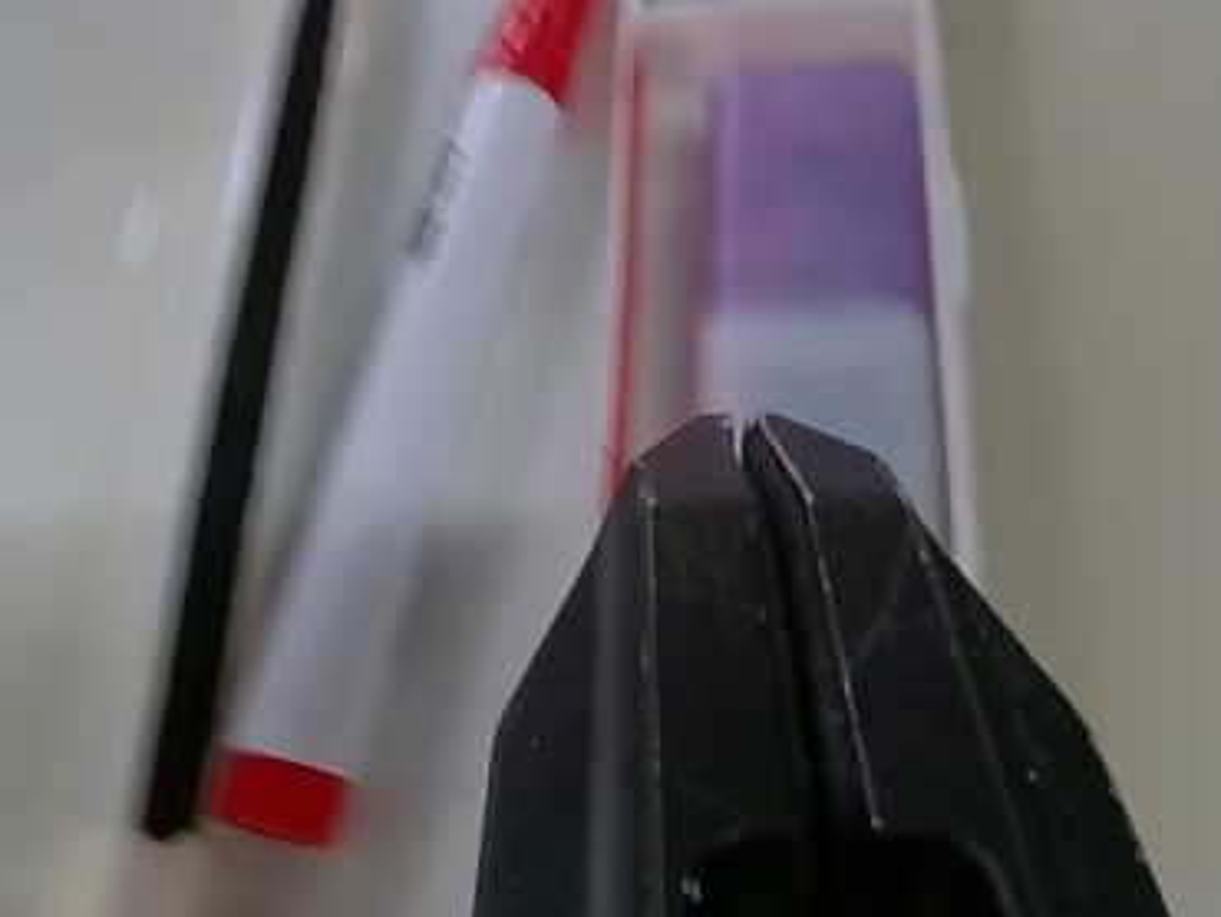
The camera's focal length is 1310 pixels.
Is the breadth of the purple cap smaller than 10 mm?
No
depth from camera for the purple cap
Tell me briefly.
Around 150 mm.
